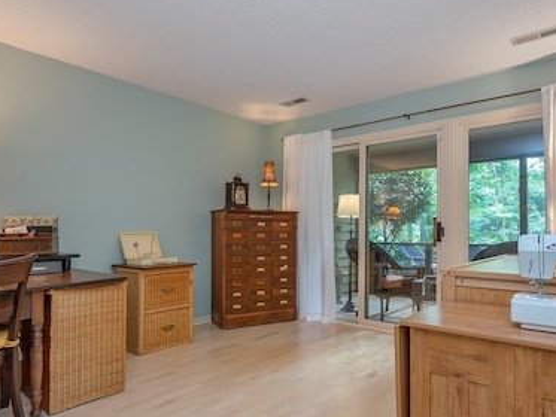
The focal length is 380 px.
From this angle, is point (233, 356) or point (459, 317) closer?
point (459, 317)

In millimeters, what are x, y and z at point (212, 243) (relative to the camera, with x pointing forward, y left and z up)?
(4430, 733, -413)

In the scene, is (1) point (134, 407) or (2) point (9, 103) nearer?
(1) point (134, 407)

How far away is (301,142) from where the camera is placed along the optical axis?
4.67 m

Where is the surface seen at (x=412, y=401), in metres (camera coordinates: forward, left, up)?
(1.28, -0.47, -0.68)

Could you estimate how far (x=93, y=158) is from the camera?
140 inches

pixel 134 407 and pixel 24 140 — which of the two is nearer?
pixel 134 407

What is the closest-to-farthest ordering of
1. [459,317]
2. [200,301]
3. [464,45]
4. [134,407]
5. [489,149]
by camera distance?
[459,317] → [134,407] → [464,45] → [489,149] → [200,301]

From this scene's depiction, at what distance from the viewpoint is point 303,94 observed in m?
3.98

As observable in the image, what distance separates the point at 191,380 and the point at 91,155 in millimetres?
2161

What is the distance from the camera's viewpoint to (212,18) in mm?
2610

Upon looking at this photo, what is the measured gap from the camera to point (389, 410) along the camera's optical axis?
2.17 m

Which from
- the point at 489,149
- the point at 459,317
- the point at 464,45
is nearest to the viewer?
the point at 459,317

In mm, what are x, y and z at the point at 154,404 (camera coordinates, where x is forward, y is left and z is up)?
(2314, 739, -1193)

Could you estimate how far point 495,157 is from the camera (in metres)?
3.37

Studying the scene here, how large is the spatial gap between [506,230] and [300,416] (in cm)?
244

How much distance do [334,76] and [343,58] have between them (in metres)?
0.36

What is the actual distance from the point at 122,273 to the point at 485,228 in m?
3.31

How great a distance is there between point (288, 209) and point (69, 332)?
292 centimetres

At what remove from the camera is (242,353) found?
321 centimetres

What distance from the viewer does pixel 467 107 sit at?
3472 mm

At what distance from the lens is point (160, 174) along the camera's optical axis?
4.02 metres

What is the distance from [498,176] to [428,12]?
5.47 feet
